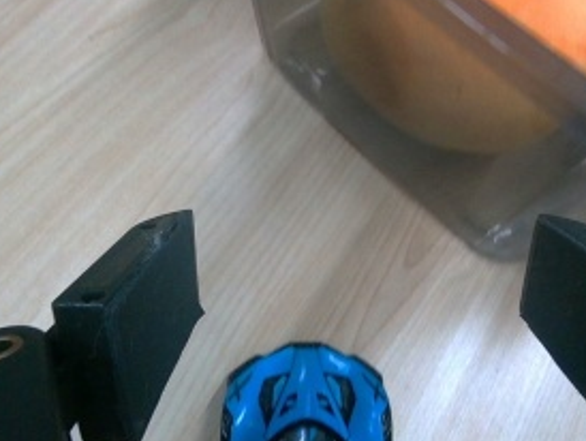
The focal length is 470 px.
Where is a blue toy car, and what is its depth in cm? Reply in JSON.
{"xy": [306, 414], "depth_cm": 18.0}
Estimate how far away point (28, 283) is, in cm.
21.8
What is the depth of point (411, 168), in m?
0.249
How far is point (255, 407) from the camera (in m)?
0.181
